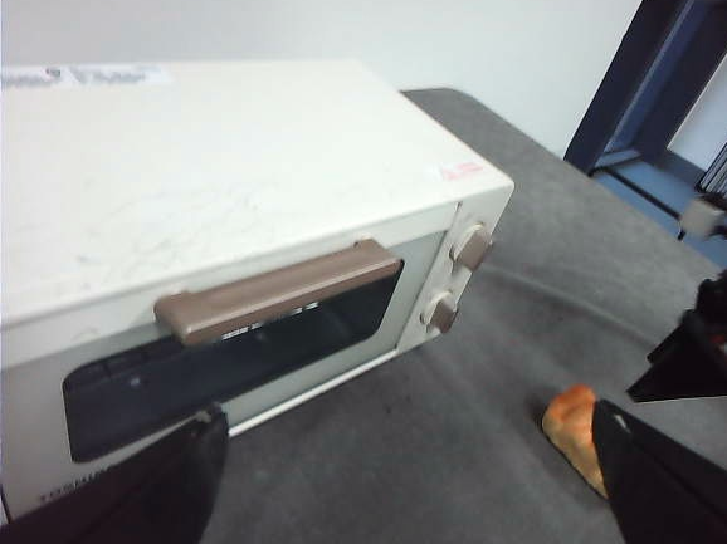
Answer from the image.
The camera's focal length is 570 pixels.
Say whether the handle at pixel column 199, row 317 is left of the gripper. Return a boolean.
true
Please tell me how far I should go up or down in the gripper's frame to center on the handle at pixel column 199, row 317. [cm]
down 3.6
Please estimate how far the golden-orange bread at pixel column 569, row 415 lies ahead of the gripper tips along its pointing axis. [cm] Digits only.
33.7
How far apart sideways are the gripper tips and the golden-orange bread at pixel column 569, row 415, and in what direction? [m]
right 0.141
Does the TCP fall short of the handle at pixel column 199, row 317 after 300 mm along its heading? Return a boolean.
false
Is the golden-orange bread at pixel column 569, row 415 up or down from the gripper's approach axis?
down
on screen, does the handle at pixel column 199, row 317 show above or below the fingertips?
above
